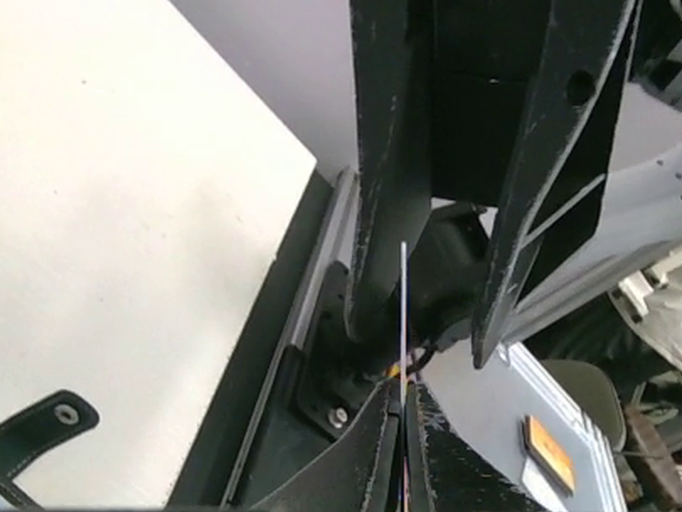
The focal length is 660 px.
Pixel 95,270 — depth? Looks like 39 cm.
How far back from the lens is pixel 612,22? About 17 cm.
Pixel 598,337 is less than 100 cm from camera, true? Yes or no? no
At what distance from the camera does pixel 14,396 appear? Roughly 30 cm.
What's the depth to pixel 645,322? About 200 cm from the camera.
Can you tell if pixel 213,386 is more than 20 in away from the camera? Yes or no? no
